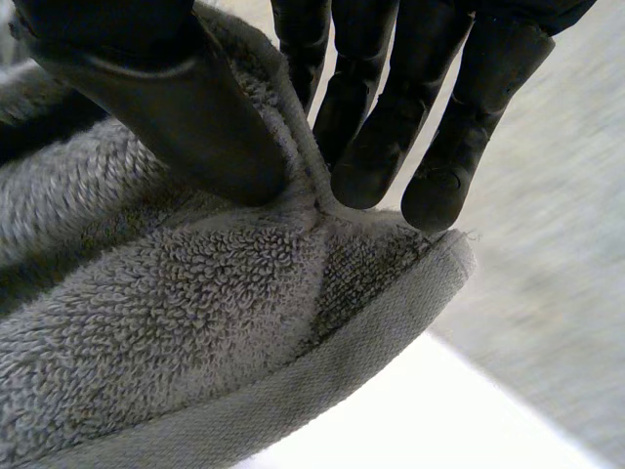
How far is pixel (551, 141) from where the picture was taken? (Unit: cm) 52.4 cm.
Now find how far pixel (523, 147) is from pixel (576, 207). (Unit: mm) 108 mm.
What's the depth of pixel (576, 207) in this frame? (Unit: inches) 20.3 in.
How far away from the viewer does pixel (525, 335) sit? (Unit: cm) 55.4 cm.
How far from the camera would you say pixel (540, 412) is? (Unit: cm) 55.1 cm.
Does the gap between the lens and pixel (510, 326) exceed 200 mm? Yep.
